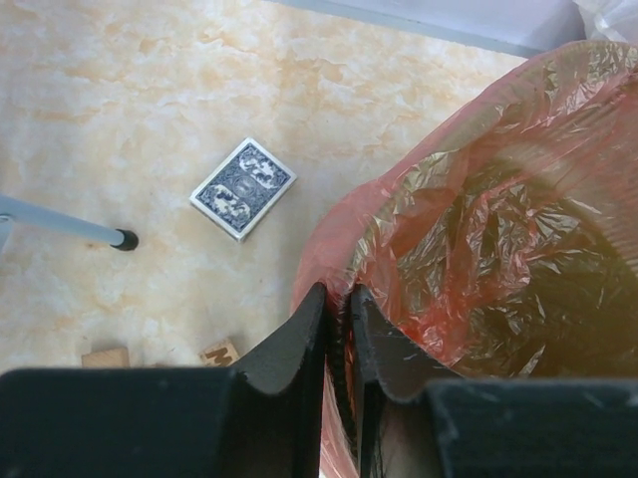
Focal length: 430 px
The estimated depth of the surface at 5,349 from the camera is 37.3 centimetres.
In camera coordinates, the surface at 446,21 has a depth of 56.0 centimetres.
Going straight from the surface at 155,304 to the surface at 99,109 covers 20.4 centimetres.
Of the two, the surface at 246,33 and the surface at 553,302, the farther is the surface at 246,33.
Seen from the camera, the surface at 155,304 lies at a depth of 40.6 centimetres.
Measured from the camera, the surface at 248,91 is 47.7 centimetres away.
Measured from the camera, the surface at 99,109 is 43.8 centimetres away.
